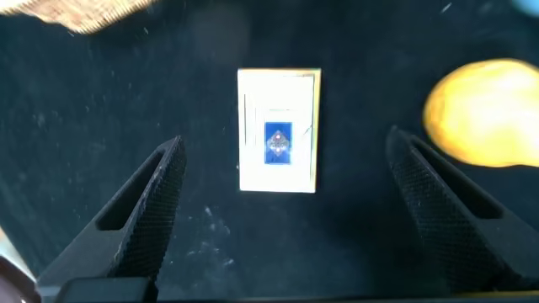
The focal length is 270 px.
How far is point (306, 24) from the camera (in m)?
0.207
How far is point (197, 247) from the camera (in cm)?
26.1
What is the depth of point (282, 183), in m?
0.220
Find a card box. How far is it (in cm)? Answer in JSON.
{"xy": [278, 130], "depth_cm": 21.0}
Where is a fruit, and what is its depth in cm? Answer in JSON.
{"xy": [483, 114], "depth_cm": 16.2}
